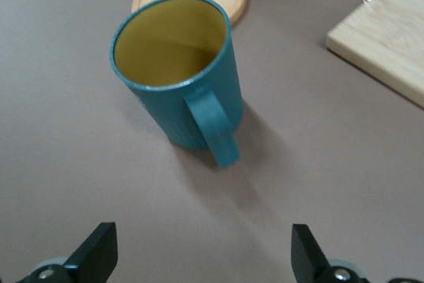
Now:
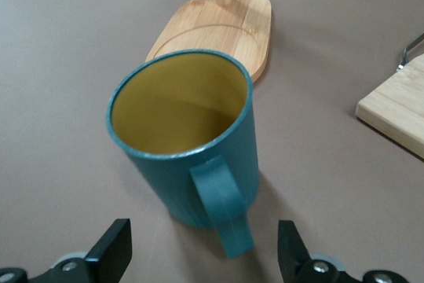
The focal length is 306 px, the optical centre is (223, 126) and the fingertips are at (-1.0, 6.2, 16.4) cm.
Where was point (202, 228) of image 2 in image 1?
[198, 148]
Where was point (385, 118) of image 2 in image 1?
[350, 47]
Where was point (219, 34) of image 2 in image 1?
out of view
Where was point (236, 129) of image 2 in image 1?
[219, 62]
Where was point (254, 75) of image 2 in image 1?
[234, 13]
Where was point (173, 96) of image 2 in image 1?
[163, 38]
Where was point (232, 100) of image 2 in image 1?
[214, 38]
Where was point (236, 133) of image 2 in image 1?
[220, 66]
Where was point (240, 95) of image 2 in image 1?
[221, 34]
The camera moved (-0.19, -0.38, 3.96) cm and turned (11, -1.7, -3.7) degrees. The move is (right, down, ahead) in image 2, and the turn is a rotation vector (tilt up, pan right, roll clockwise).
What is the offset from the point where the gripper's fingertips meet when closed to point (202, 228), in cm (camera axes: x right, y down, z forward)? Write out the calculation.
Same point in image 1: (198, 148)
Lens distortion: small
With the camera's turn undone = (198, 148) rotated by (-11, 1.7, 3.7) degrees = (203, 207)
Shift in y = 207 - 228 = -21 px
Pixels from centre = 207 - 126 = 81 px
Depth = (focal length * move down - pixels from centre * move ahead) / shift = (306 * (-0.38) - 81 * 3.96) / (-21) = (-116.28 - 320.76) / (-21) = -437.04 / (-21) = 20.8 cm
Right of the camera = (x - centre x) * depth / focal length = (202 - 223) * 20.8 / 306 = -1.4 cm
Down from the camera = (y - centre y) * depth / focal length = (228 - 126) * 20.8 / 306 = 6.9 cm
Offset = (right, down, depth) - fingertips = (-1.4, 6.9, 20.8) - (-1.0, 6.2, 16.4) = (-0.4, 0.7, 4.4) cm
If I closed now, would that point be between the fingertips? no
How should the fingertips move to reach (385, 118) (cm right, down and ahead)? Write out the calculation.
Same point in image 1: (350, 47)
Lens distortion: small
With the camera's turn undone = (350, 47) rotated by (-11, 1.7, 3.7) degrees = (360, 115)
Shift in x = 360 - 385 = -25 px
Pixels from centre = 360 - 223 = 137 px
Depth = (focal length * move right - pixels from centre * move ahead) / shift = (306 * (-0.19) - 137 * 3.96) / (-25) = (-58.14 - 542.52) / (-25) = -600.66 / (-25) = 24.0 cm
Right of the camera ≈ 12.9 cm
Down from the camera ≈ -0.7 cm
Offset = (right, down, depth) - fingertips = (12.9, -0.7, 24.0) - (-1.0, 6.2, 16.4) = (13.9, -6.9, 7.6) cm
If I closed now, would that point be between the fingertips? no
